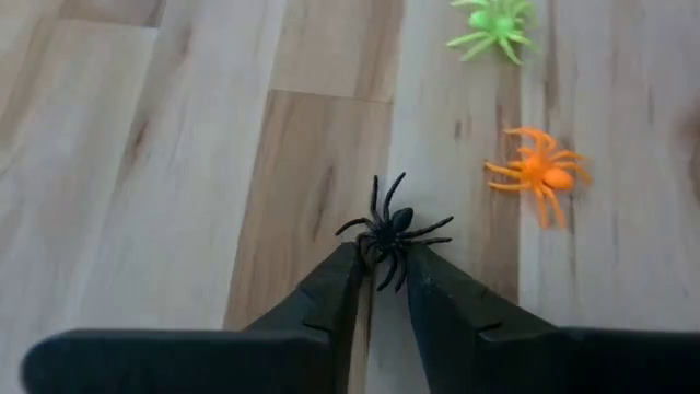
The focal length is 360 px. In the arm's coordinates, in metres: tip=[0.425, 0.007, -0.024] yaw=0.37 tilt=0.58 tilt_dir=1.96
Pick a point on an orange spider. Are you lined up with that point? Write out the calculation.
Orange spider: at (540, 173)
Going straight down, the gripper lands at: (385, 262)
Gap right in the picture ≈ 0.042 m
Gap up in the picture ≈ 0.022 m
Picture right, in the arm's axes = (cos(yaw), sin(yaw)) = (cos(0.37), sin(0.37)) = (0.932, 0.362)
Picture up, in the arm's axes = (-sin(yaw), cos(yaw)) = (-0.362, 0.932)
Move = gap right × picture right + gap up × picture up = 0.042 × (0.932, 0.362) + 0.022 × (-0.362, 0.932) = (0.031, 0.036) m
New position = tip + move = (0.425, 0.007) + (0.031, 0.036) = (0.456, 0.043) m
Length of the move = √(0.031² + 0.036²) = 0.048 m
Lined up (within 0.02 m)? 0.048 ≥ 0.02, so no
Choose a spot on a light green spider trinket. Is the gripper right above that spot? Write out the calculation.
Light green spider trinket: at (497, 22)
Going straight down, the gripper lands at: (385, 262)
Gap right in the picture ≈ 0.034 m
Gap up in the picture ≈ 0.068 m
Picture right, in the arm's axes = (cos(yaw), sin(yaw)) = (cos(0.37), sin(0.37)) = (0.932, 0.362)
Picture up, in the arm's axes = (-sin(yaw), cos(yaw)) = (-0.362, 0.932)
Move = gap right × picture right + gap up × picture up = 0.034 × (0.932, 0.362) + 0.068 × (-0.362, 0.932) = (0.007, 0.076) m
New position = tip + move = (0.425, 0.007) + (0.007, 0.076) = (0.432, 0.083) m
Length of the move = √(0.007² + 0.076²) = 0.076 m
Lined up (within 0.02 m)? 0.076 ≥ 0.02, so no
